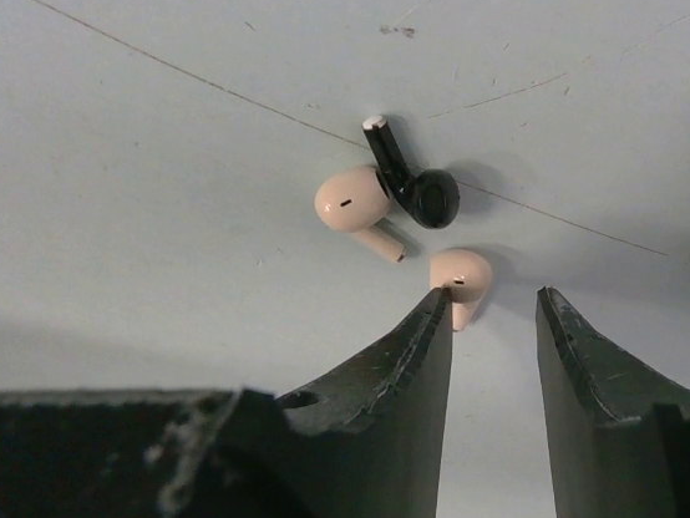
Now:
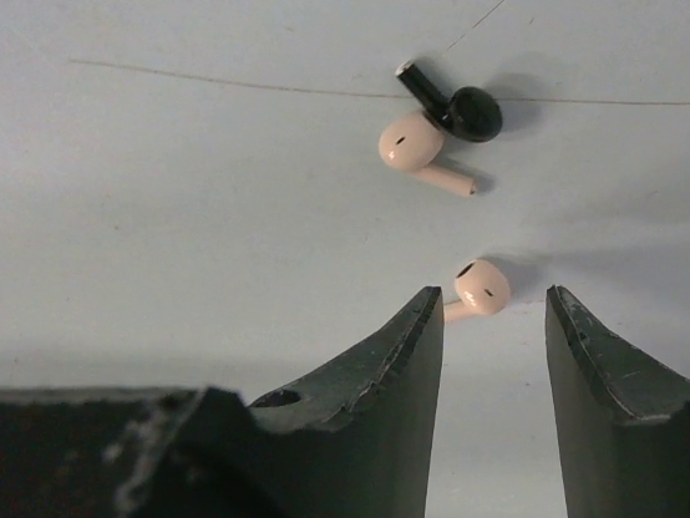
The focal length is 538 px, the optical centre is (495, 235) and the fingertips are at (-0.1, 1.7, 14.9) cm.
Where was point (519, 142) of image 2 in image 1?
[462, 225]
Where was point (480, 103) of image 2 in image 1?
[446, 198]
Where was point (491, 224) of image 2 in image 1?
[403, 286]
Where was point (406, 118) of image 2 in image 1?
[356, 173]
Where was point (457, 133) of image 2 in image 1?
[411, 213]
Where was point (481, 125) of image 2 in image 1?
[439, 218]
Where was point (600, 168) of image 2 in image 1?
[527, 268]
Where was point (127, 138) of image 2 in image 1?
out of view
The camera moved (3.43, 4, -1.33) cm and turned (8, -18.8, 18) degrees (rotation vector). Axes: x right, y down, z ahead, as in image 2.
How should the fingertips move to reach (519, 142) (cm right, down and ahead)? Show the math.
Match in image 1: (462, 225)
Lens distortion: small
Without the rotation = (462, 225) rotated by (-8, 18.8, -18) degrees = (650, 283)
Shift in y = 283 - 142 = 141 px
Pixels from centre = 283 - 235 = 48 px
Depth = (focal length × move down - pixels from centre × move ahead) / shift = (538 × 4 - 48 × (-1.33)) / 141 = (2152 - (-63.84)) / 141 = 2215.84 / 141 = 15.7 cm
Right of the camera = (x - centre x) × depth / focal length = (519 - 495) × 15.7 / 538 = 0.7 cm
Down from the camera = (y - centre y) × depth / focal length = (142 - 235) × 15.7 / 538 = -2.7 cm
Offset = (right, down, depth) - fingertips = (0.7, -2.7, 15.7) - (-0.1, 1.7, 14.9) = (0.8, -4.4, 0.8) cm
Would closing now pinch that exact spot? no
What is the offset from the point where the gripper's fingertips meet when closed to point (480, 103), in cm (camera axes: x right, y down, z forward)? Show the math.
Match in image 1: (446, 198)
Lens distortion: small
Without the rotation = (446, 198) rotated by (-8, 18.8, -18) degrees = (625, 262)
Shift in y = 262 - 103 = 159 px
Pixels from centre = 262 - 235 = 27 px
Depth = (focal length × move down - pixels from centre × move ahead) / shift = (538 × 4 - 27 × (-1.33)) / 159 = (2152 - (-35.91)) / 159 = 2187.91 / 159 = 13.8 cm
Right of the camera = (x - centre x) × depth / focal length = (480 - 495) × 13.8 / 538 = -0.4 cm
Down from the camera = (y - centre y) × depth / focal length = (103 - 235) × 13.8 / 538 = -3.4 cm
Offset = (right, down, depth) - fingertips = (-0.4, -3.4, 13.8) - (-0.1, 1.7, 14.9) = (-0.3, -5.1, -1.1) cm
Would closing now pinch that exact spot? no
